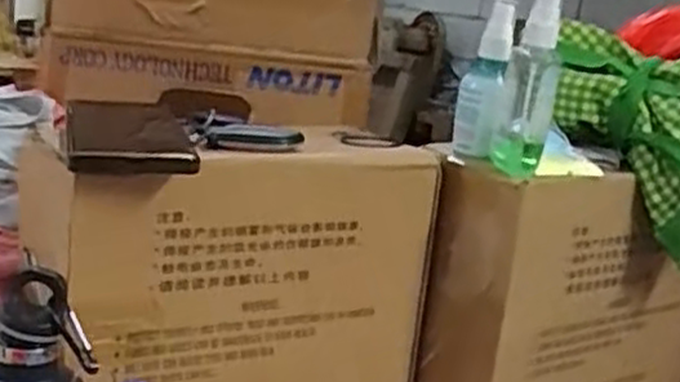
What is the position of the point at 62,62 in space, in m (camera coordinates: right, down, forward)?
(-0.269, -0.125, 0.825)

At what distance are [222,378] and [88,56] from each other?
374 millimetres

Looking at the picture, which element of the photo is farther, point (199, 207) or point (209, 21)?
point (209, 21)

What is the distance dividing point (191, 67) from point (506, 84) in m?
0.308

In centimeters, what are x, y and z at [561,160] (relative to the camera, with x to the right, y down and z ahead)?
(17.0, -2.4, 69.4)

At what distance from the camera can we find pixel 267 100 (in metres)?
0.850

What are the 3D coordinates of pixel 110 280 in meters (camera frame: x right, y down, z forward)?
(-0.145, 0.057, 0.545)

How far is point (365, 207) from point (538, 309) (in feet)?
0.511

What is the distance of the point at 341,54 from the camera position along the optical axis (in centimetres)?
88.8

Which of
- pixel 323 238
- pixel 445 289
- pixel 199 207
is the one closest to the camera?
pixel 199 207

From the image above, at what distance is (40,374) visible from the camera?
17.76 inches

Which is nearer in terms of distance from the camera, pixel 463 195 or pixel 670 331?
pixel 463 195

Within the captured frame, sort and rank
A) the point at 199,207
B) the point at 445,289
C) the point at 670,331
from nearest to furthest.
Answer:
the point at 199,207
the point at 445,289
the point at 670,331

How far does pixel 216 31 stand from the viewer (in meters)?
0.849

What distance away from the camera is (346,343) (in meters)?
0.663

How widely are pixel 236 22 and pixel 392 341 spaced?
1.142 ft

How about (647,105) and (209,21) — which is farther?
(209,21)

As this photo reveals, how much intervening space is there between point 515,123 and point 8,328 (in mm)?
411

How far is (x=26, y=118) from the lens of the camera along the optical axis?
0.669 metres

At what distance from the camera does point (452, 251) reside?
27.17 inches

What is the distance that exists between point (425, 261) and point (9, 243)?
0.316m

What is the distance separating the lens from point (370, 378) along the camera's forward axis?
68.8 cm

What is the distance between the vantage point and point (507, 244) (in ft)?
2.115
